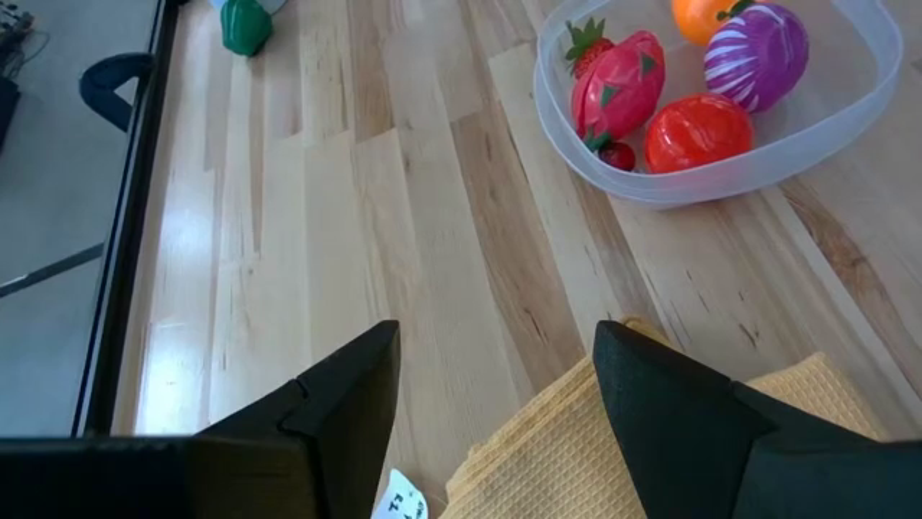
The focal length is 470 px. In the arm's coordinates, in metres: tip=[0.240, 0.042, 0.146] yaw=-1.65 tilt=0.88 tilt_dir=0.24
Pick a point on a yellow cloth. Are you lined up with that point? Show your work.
Yellow cloth: at (545, 470)
Where the gripper would land if it went straight down: (583, 421)
Gap right in the picture ≈ -0.021 m
Gap up in the picture ≈ -0.020 m
Picture right, in the arm's axes = (cos(yaw), sin(yaw)) = (cos(-1.65), sin(-1.65)) = (-0.079, -0.997)
Picture up, in the arm's axes = (-sin(yaw), cos(yaw)) = (0.997, -0.079)
Move = gap right × picture right + gap up × picture up = -0.021 × (-0.079, -0.997) + (-0.020) × (0.997, -0.079) = (-0.018, 0.023) m
New position = tip + move = (0.240, 0.042) + (-0.018, 0.023) = (0.222, 0.065) m
Distance to move = √((-0.018)² + 0.023²) = 0.029 m
Lined up (within 0.02 m)? 0.029 ≥ 0.02, so no
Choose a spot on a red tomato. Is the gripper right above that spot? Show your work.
Red tomato: at (699, 131)
Where the gripper would land if it went straight down: (583, 421)
Gap right in the picture ≈ 0.079 m
Gap up in the picture ≈ 0.146 m
Picture right, in the arm's axes = (cos(yaw), sin(yaw)) = (cos(-1.65), sin(-1.65)) = (-0.079, -0.997)
Picture up, in the arm's axes = (-sin(yaw), cos(yaw)) = (0.997, -0.079)
Move = gap right × picture right + gap up × picture up = 0.079 × (-0.079, -0.997) + 0.146 × (0.997, -0.079) = (0.139, -0.090) m
New position = tip + move = (0.240, 0.042) + (0.139, -0.090) = (0.379, -0.048) m
Distance to move = √(0.139² + (-0.090)²) = 0.166 m
Lined up (within 0.02 m)? 0.166 ≥ 0.02, so no
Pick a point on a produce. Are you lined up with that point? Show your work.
Produce: at (757, 56)
Where the gripper would land if it went straight down: (583, 421)
Gap right in the picture ≈ 0.113 m
Gap up in the picture ≈ 0.177 m
Picture right, in the arm's axes = (cos(yaw), sin(yaw)) = (cos(-1.65), sin(-1.65)) = (-0.079, -0.997)
Picture up, in the arm's axes = (-sin(yaw), cos(yaw)) = (0.997, -0.079)
Move = gap right × picture right + gap up × picture up = 0.113 × (-0.079, -0.997) + 0.177 × (0.997, -0.079) = (0.168, -0.127) m
New position = tip + move = (0.240, 0.042) + (0.168, -0.127) = (0.408, -0.085) m
Distance to move = √(0.168² + (-0.127)²) = 0.211 m
Lined up (within 0.02 m)? 0.211 ≥ 0.02, so no
